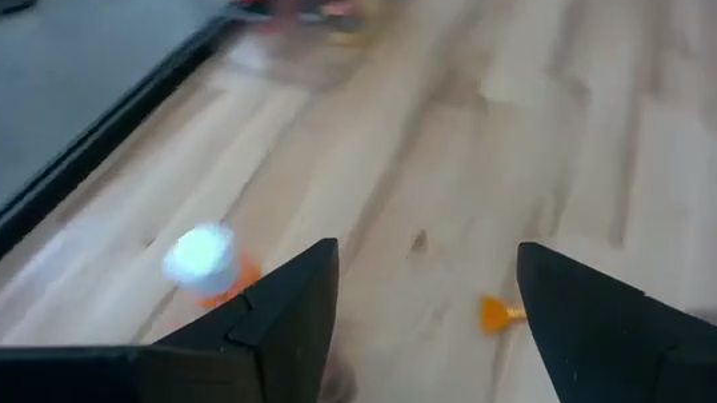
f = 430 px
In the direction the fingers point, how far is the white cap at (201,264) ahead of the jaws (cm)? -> 6.6 cm.
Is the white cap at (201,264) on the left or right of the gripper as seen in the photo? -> Left.
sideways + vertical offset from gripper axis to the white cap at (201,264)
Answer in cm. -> Left by 9.2 cm and down by 4.2 cm.
